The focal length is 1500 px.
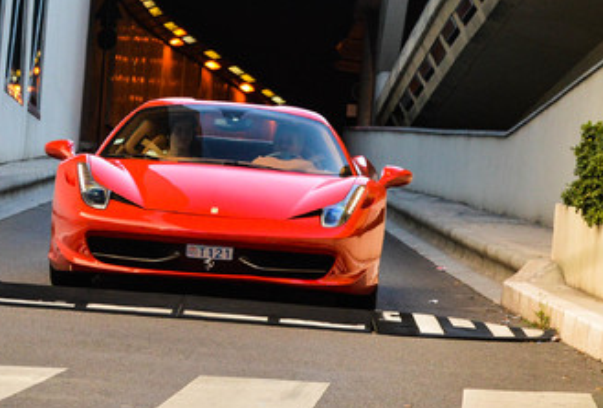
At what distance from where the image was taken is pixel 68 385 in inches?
249

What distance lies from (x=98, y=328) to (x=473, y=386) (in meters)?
2.28

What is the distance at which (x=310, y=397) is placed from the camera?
644 cm

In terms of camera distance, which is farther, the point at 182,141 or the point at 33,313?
the point at 182,141

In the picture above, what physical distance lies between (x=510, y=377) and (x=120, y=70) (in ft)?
159

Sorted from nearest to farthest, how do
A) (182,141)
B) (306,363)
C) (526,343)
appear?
(306,363)
(526,343)
(182,141)

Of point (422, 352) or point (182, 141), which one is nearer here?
point (422, 352)

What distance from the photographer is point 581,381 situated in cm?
731

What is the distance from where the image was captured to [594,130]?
1143 cm

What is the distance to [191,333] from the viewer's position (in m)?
8.37

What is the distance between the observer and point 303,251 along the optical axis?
30.5 ft

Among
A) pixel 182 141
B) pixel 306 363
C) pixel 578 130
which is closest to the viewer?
pixel 306 363

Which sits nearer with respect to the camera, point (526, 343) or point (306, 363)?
point (306, 363)

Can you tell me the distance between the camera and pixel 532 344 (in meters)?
8.82

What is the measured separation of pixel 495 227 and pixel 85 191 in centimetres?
808

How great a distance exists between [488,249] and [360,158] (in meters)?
2.55

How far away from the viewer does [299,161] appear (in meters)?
10.6

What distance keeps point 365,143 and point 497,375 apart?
34.9m

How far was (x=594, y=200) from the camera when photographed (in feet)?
32.9

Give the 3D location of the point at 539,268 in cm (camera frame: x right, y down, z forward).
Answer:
(170, 46, 1087)

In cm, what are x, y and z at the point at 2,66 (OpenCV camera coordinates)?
(-553, -255, 2758)

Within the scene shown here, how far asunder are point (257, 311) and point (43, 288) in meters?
1.42

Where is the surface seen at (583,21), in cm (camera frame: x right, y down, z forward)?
(458, -298, 2467)
